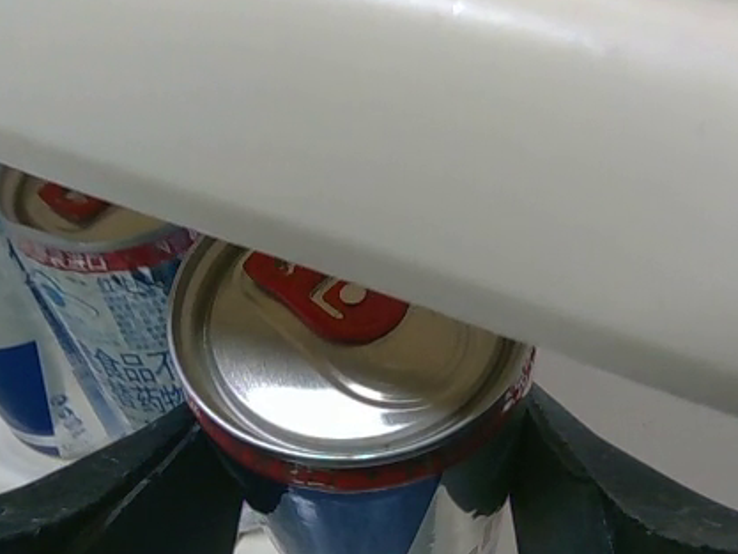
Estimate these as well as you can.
point 197,482 observed depth	10.8 cm
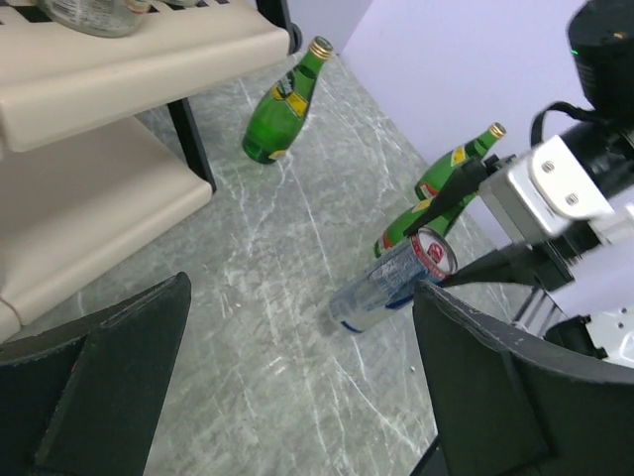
point 250,424 observed depth	36.1 cm
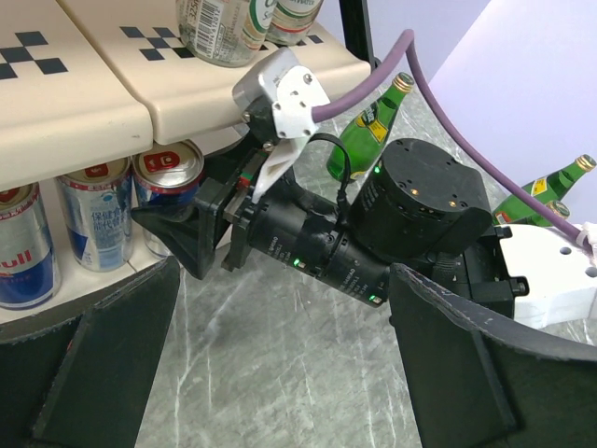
point 159,426 observed depth	31.7 cm
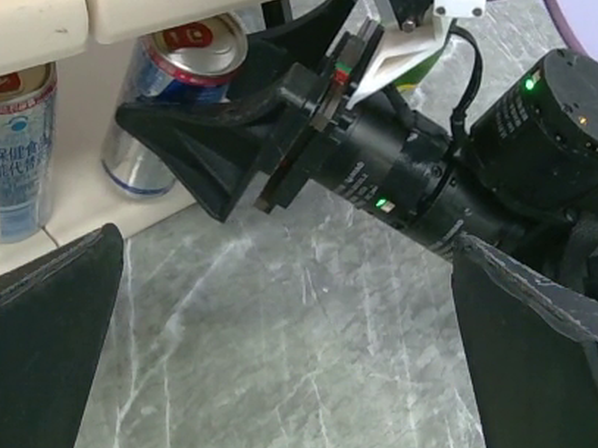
point 210,366 observed depth	38.9 cm
